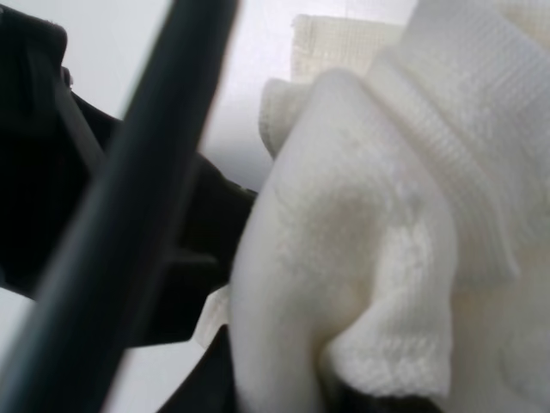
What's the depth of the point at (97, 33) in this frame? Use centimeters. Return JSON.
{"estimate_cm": 27.9}

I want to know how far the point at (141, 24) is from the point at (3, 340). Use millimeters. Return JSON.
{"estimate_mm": 220}

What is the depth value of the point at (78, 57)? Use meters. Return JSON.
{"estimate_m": 0.289}

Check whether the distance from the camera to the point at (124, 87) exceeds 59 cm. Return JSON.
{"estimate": false}

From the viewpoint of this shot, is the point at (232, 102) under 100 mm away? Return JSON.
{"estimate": false}

